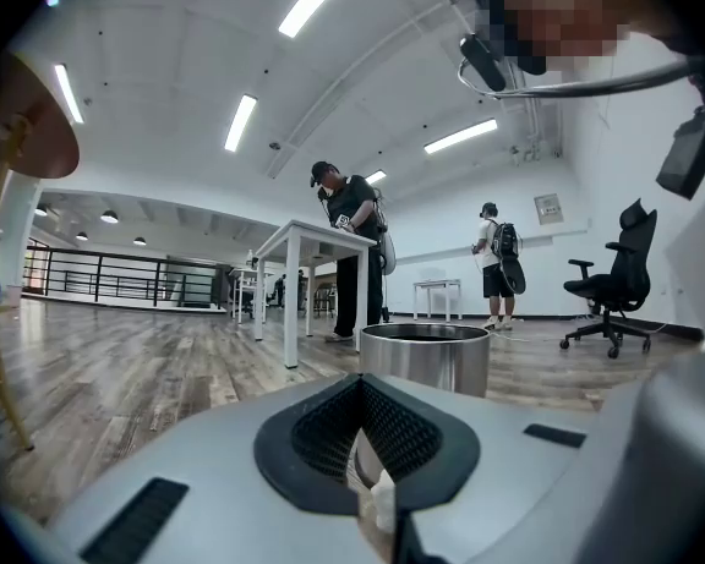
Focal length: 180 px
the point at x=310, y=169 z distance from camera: 4.034 m
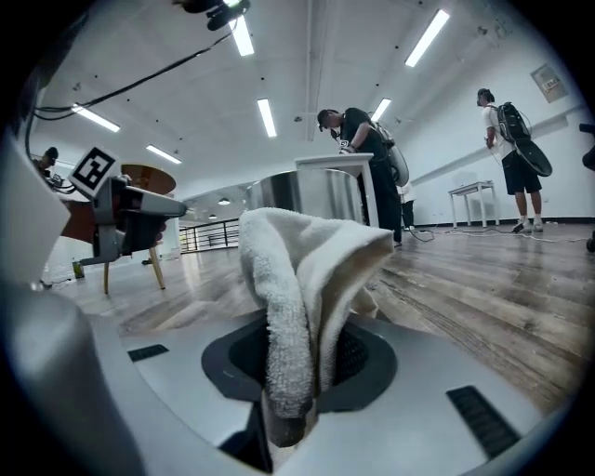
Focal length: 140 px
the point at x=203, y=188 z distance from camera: 4.332 m
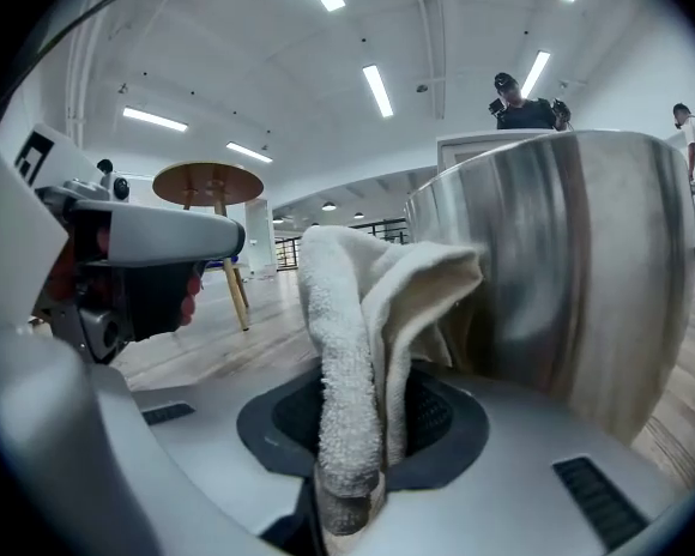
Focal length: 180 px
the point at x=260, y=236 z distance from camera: 5.497 m
